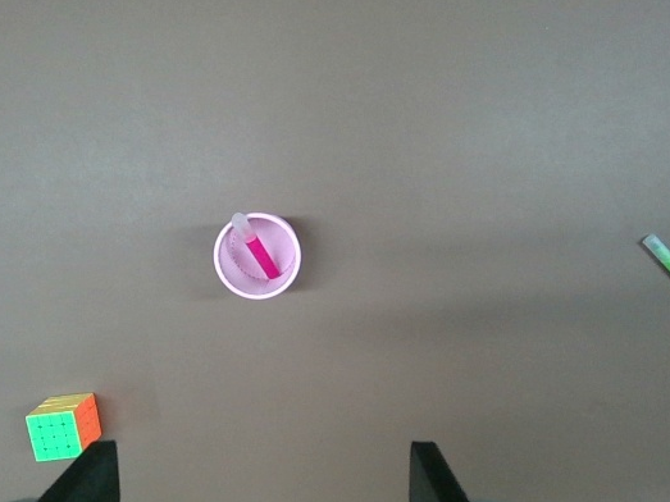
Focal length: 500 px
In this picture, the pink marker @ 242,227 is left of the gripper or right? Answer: I'd say left.
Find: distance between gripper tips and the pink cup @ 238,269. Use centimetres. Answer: Roughly 44.4 cm.
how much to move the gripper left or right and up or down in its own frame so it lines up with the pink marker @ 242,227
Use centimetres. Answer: It's 4.4 cm to the left and 9.0 cm up.
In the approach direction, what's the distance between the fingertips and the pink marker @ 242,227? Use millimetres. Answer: It's 352 mm.
